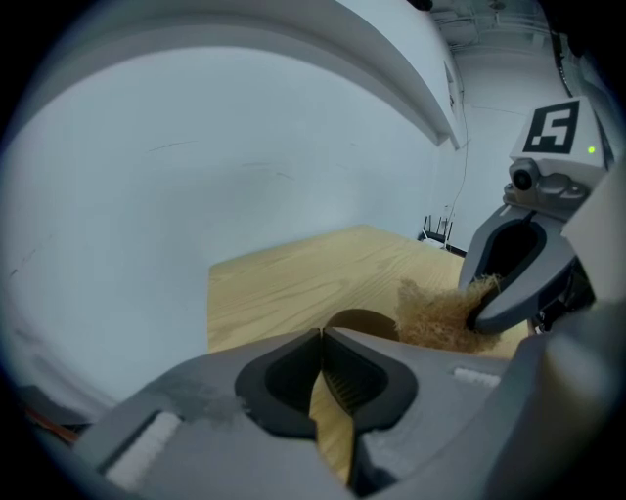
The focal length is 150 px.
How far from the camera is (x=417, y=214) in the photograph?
3.130 feet

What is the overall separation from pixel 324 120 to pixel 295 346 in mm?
537

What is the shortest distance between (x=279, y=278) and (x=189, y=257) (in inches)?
9.09

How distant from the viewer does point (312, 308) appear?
22.8 cm

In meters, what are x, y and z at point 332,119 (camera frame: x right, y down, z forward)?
(0.053, -0.421, 0.369)

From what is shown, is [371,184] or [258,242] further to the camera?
[371,184]

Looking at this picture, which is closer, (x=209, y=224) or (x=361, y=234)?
(x=209, y=224)

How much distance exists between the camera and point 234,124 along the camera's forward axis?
0.802ft

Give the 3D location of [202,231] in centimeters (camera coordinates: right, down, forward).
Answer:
(-26.1, -4.9, 29.3)

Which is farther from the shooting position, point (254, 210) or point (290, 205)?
point (290, 205)

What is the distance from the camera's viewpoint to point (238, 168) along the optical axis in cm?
29.1

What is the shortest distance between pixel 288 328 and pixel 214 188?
324 mm

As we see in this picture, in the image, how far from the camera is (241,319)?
0.671 ft

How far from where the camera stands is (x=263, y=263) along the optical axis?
340 millimetres

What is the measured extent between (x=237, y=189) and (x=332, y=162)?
303 millimetres

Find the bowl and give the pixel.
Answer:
(364, 320)

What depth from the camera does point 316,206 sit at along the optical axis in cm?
45.4

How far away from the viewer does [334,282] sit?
0.28 metres
